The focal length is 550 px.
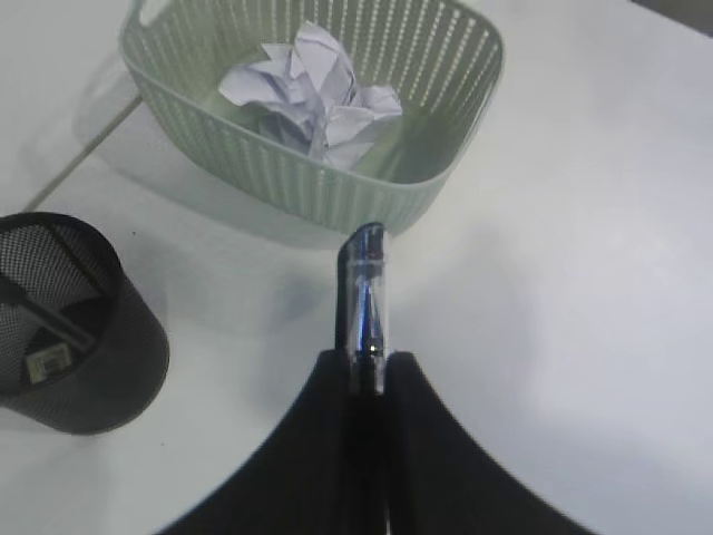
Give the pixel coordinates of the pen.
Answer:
(365,295)

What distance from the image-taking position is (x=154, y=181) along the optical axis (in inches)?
14.64

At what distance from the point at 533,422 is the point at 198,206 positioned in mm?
251

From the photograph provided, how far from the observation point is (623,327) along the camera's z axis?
365mm

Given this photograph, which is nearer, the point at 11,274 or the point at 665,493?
the point at 11,274

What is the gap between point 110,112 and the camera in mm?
394

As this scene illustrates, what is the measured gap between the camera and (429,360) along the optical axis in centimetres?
33.9

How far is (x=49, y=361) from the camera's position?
304mm

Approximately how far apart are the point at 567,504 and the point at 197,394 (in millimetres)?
218

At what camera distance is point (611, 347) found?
35.7 centimetres

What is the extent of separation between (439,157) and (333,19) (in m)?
0.130

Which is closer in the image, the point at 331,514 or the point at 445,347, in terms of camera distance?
the point at 331,514

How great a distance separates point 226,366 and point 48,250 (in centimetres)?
11.4

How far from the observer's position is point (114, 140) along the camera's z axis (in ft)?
1.255

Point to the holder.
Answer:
(82, 340)

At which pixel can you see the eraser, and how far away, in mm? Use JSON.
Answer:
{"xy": [46, 359], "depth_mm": 304}

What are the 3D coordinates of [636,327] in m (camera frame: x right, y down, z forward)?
(0.185, 0.051, 0.366)

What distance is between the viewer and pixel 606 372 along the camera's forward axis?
349 mm

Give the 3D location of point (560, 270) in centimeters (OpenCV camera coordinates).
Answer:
(14.0, 1.4, 37.8)

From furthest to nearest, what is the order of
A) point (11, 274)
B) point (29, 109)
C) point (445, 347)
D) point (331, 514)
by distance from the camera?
point (29, 109)
point (445, 347)
point (11, 274)
point (331, 514)
